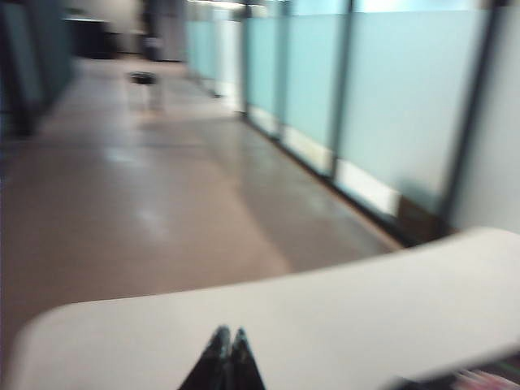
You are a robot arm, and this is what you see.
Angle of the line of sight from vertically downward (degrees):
66
